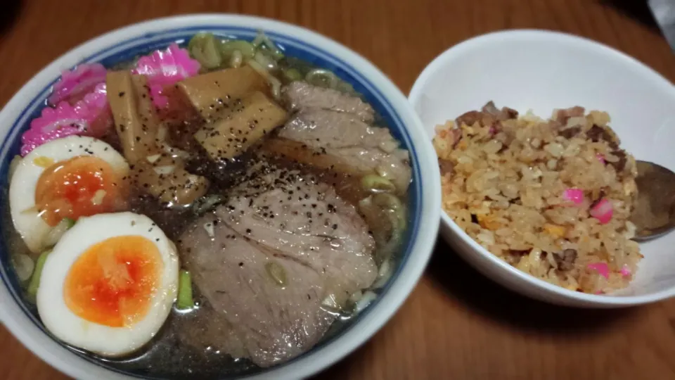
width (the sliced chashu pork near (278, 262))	7.1 centimeters
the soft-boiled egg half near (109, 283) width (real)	4.8 centimeters
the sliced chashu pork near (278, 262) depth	25.6 centimeters
